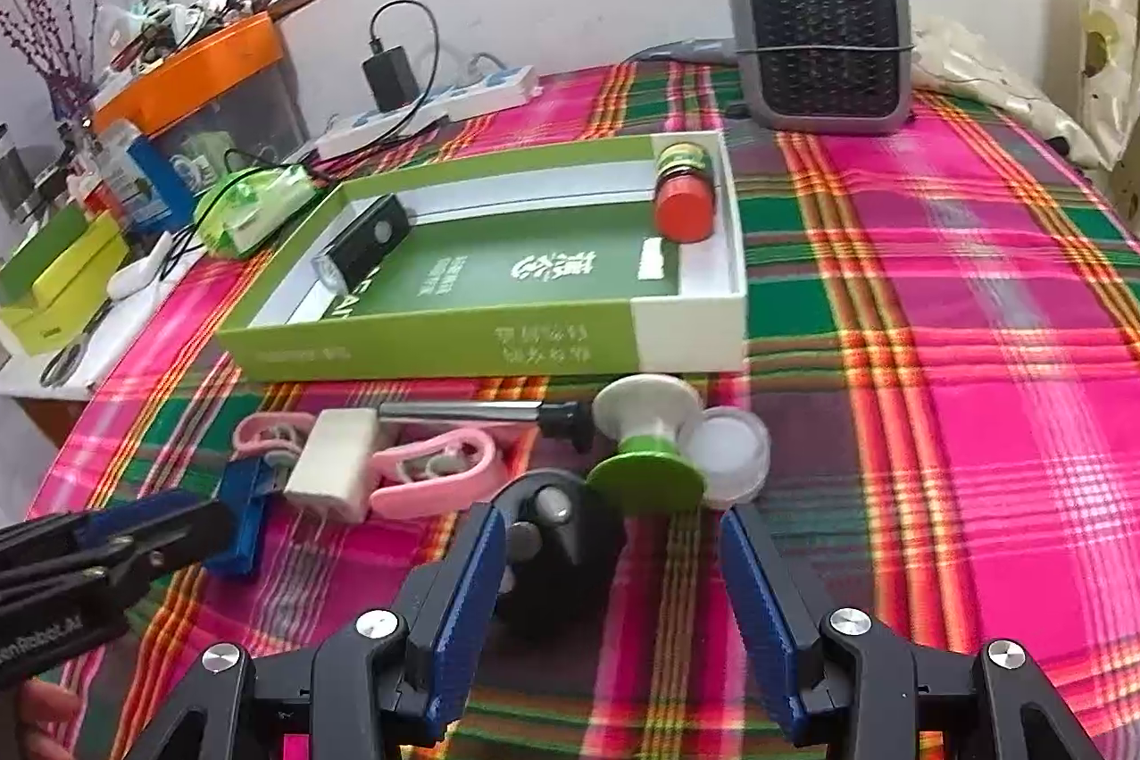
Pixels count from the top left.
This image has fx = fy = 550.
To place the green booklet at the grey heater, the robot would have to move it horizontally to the right in the image.
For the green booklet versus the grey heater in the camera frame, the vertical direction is down.
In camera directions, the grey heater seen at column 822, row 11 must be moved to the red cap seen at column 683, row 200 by 3.8 in left, 5.6 in down and 0.8 in back.
